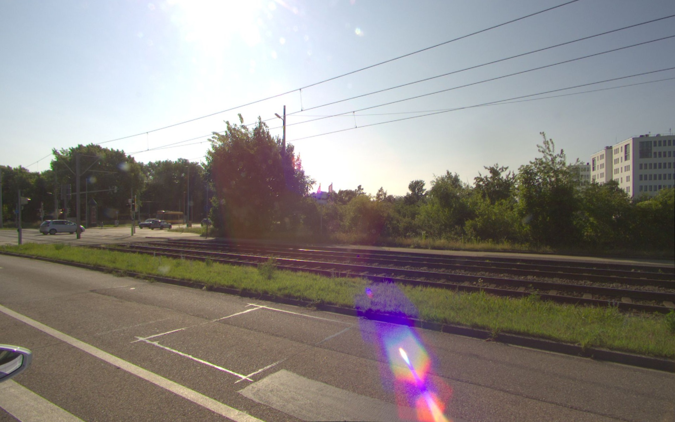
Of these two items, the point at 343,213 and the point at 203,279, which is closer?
the point at 203,279

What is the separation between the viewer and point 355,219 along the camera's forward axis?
26.0 meters

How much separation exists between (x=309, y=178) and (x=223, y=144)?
29.6 feet

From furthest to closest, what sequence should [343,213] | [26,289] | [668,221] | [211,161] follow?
[211,161] → [343,213] → [668,221] → [26,289]

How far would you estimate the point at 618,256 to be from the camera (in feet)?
51.2

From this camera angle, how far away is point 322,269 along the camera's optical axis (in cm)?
1218

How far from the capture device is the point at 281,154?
102ft

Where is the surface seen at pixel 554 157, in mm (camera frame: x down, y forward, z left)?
(-3127, 18539, -11647)

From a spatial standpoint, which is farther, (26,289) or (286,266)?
(286,266)

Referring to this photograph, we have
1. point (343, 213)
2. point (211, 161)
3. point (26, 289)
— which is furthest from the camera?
point (211, 161)

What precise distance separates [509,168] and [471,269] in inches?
1191

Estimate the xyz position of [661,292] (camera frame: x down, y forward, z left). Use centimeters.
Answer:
(166, 794, -745)

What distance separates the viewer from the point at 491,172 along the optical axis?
37930 mm

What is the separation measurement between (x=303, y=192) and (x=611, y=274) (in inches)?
915

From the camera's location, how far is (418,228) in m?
23.6

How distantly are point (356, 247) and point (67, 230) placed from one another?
123 feet

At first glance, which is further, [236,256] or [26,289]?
[236,256]

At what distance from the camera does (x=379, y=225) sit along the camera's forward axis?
24834 millimetres

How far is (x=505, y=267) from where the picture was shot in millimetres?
12190

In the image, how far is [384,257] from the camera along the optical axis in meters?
15.1

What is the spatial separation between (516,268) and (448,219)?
1195 centimetres

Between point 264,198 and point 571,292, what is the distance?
83.6 feet

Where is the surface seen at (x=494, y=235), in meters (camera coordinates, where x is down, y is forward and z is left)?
(1.04, 21.15, -9.58)
